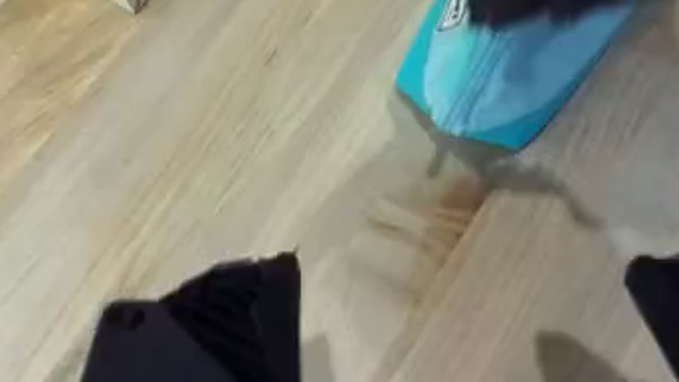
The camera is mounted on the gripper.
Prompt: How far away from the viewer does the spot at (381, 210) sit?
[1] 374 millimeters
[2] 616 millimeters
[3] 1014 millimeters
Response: 1

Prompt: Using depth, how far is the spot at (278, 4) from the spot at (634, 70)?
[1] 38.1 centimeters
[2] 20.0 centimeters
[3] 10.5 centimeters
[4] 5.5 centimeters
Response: 2

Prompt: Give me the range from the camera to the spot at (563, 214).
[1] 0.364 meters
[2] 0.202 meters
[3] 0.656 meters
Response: 1

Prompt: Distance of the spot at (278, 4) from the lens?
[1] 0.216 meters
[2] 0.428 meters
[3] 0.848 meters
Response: 2

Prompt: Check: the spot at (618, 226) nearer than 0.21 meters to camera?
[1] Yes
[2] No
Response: 2

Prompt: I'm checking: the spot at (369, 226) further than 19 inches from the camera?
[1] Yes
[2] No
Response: 2

